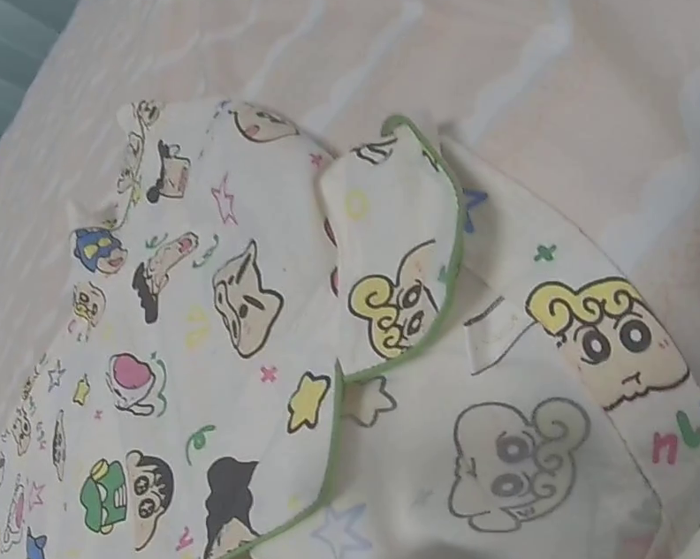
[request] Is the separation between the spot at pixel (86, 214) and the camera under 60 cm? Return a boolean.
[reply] True
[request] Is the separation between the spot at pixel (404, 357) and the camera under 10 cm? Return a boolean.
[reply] False
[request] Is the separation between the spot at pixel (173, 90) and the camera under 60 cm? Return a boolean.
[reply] True
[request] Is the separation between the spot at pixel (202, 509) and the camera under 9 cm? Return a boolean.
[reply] False
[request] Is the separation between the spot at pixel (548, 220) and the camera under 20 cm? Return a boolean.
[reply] True
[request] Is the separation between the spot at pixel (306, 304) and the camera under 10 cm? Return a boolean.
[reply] False
